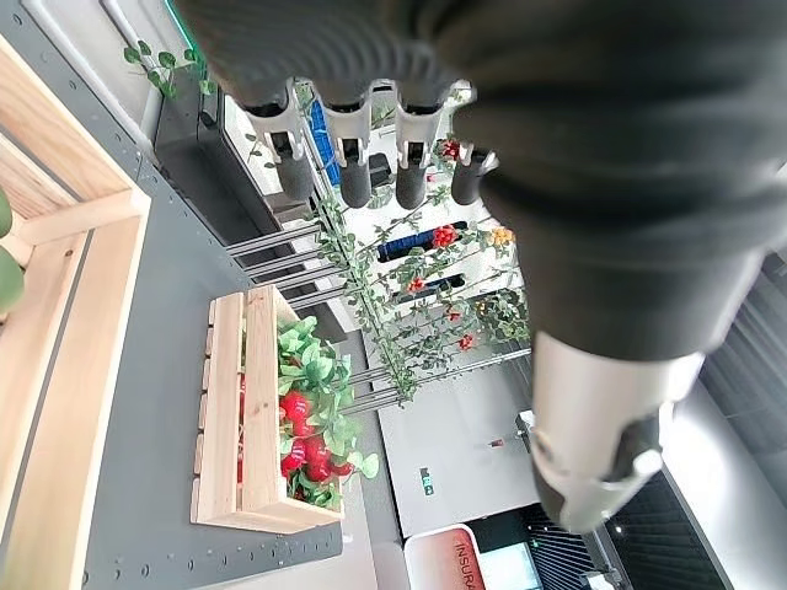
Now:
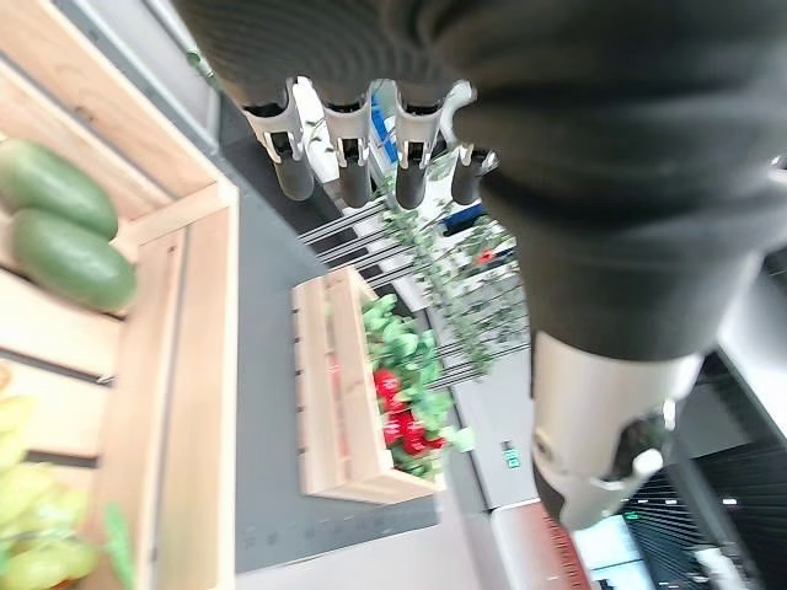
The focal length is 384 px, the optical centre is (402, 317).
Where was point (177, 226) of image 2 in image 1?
[79, 230]
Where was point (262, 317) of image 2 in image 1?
[169, 329]
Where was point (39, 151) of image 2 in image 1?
out of view
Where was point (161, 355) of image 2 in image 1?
[37, 367]
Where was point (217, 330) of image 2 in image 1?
[104, 344]
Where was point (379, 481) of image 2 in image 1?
[274, 510]
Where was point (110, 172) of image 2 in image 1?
[8, 167]
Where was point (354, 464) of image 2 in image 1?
[252, 490]
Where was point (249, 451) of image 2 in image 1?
[131, 474]
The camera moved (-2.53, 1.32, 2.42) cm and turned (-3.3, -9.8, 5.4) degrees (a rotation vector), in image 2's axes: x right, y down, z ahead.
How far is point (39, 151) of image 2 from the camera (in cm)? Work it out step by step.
In image 1: out of view, so can't triangulate
Depth by eye ≈ 30.4 cm
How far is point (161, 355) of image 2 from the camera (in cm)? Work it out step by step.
In image 1: (37, 367)
Lens distortion: small
Without the rotation = (37, 367) rotated by (3.3, 9.8, -5.4) degrees = (152, 366)
Parallax in y = 366 − 355 = 11 px
Pixels from centre = 366 − 317 = 49 px
Depth = (focal length × move down − pixels from centre × move ahead) ÷ parallax = (384 × 1.32 − 49 × 2.42) ÷ 11 = (506.88 − 118.58) ÷ 11 = 388.3 ÷ 11 = 35.3 cm
